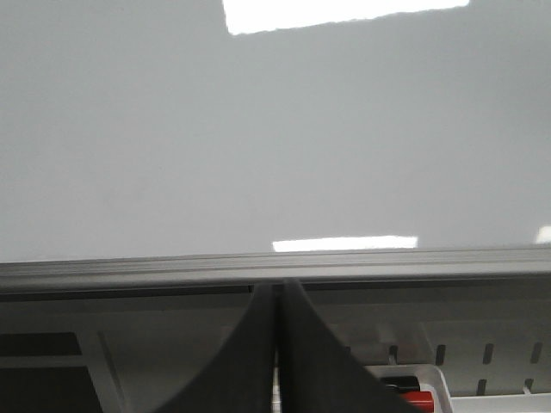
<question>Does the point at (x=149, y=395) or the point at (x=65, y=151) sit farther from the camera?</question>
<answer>point at (x=149, y=395)</answer>
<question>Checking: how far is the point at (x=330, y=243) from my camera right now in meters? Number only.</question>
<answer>0.288</answer>
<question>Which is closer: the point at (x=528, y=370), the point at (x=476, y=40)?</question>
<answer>point at (x=476, y=40)</answer>
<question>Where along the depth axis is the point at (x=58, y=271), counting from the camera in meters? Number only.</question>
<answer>0.296</answer>
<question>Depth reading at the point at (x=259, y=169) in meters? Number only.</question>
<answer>0.294</answer>
